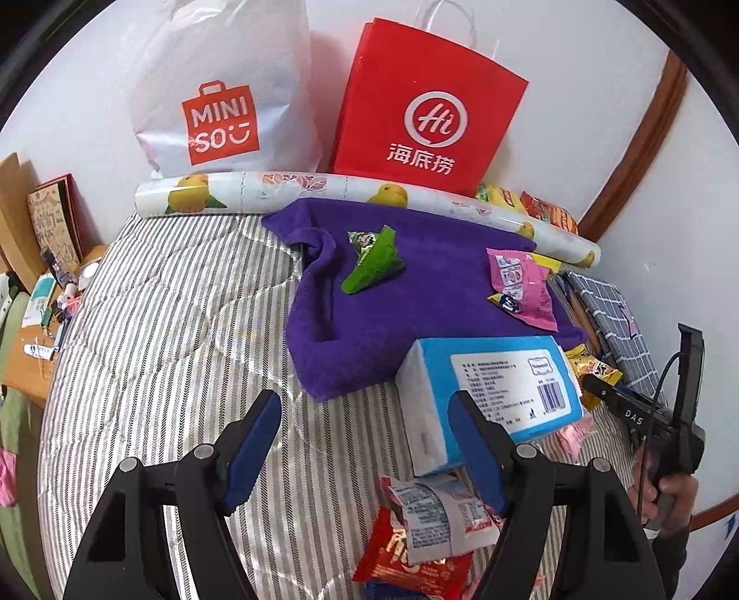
**Please determine whether the blue-and-white tissue pack @ (490, 387) is closer to the camera than the purple towel @ (416, 304). Write 1 for yes and 0 for no.**
1

**How far away does the spot at (346, 405) sit from the point where this was shot in centimeters?**
21.1 cm

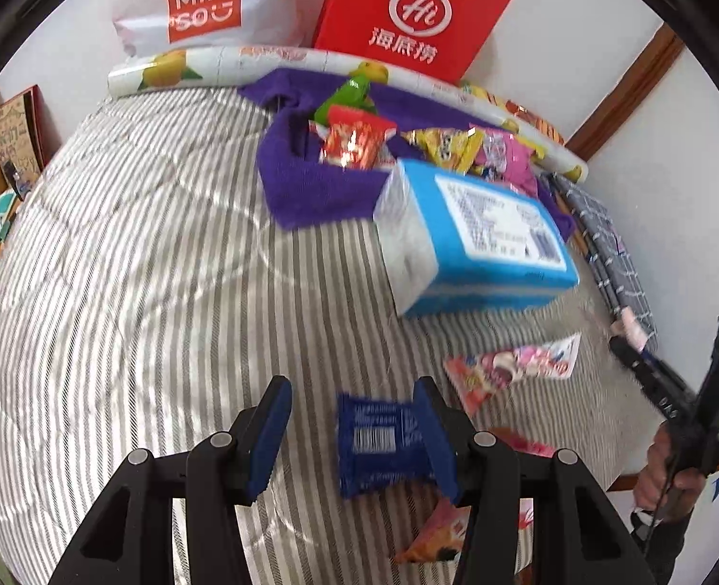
**How far away does the bed @ (133, 273) sit from the point where this was shot in centimeters?**
14.0 cm

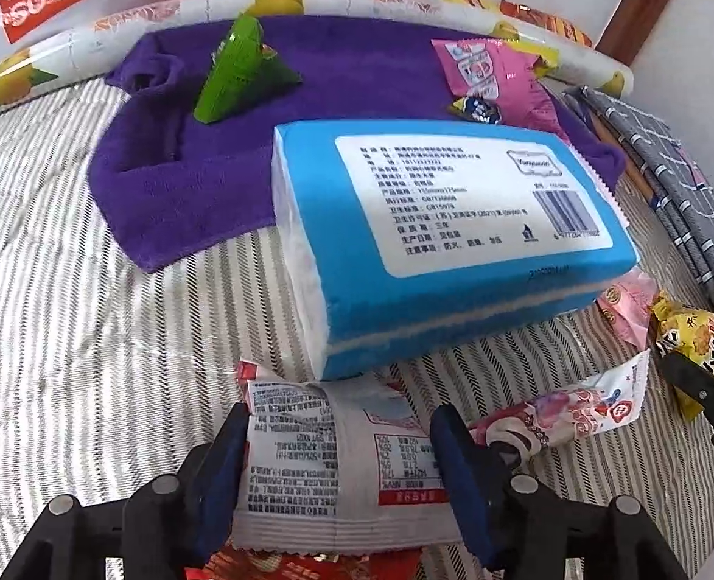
**How far away does the green packet @ (241, 70) sit from the point where this was shot in centimeters?**
18.7 cm

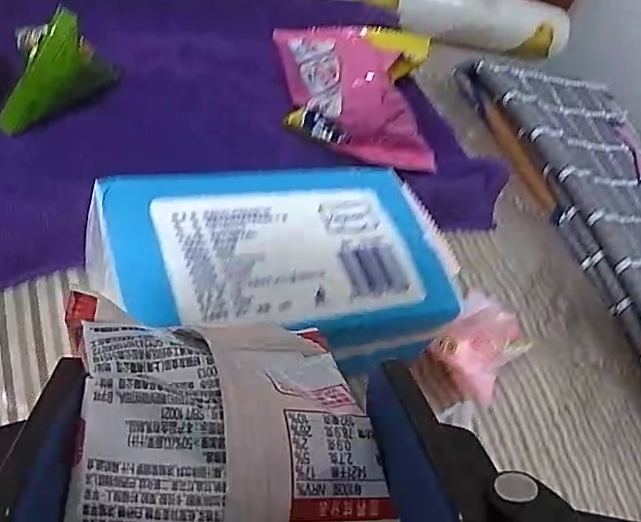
**How far away does the purple towel @ (175, 89) sit from the point where this was shot in centimeters?**
36.3 cm

